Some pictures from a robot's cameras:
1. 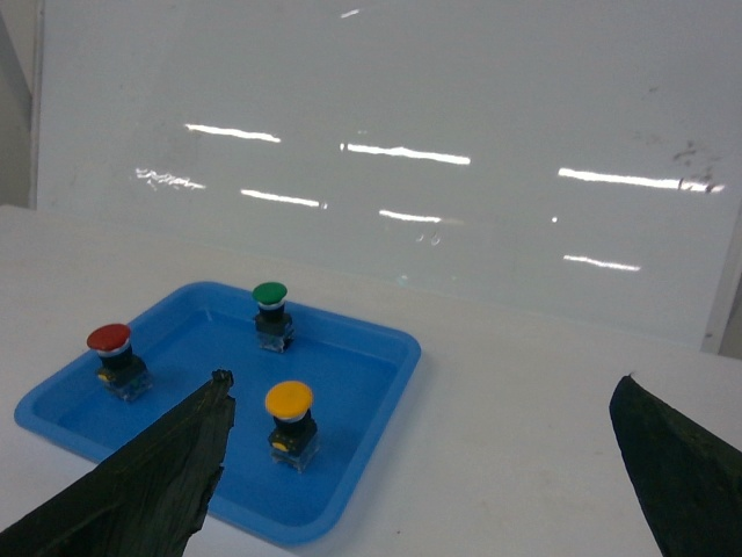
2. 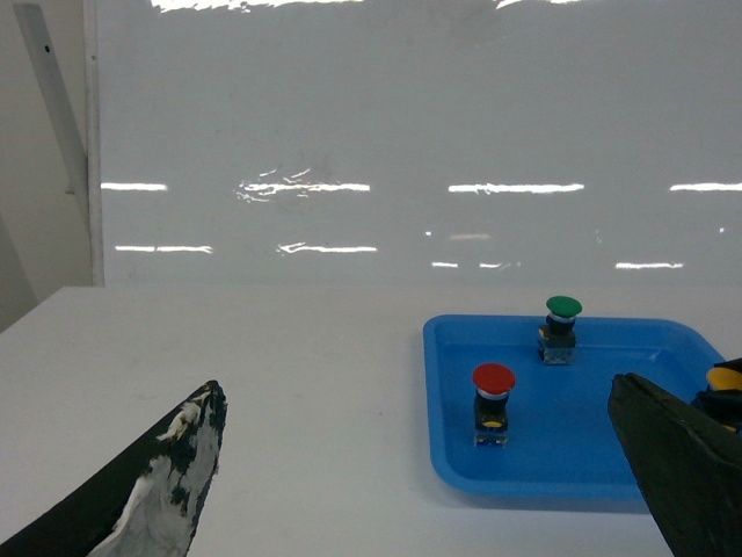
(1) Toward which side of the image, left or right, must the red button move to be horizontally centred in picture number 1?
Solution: Right.
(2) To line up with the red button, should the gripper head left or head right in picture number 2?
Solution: Right.
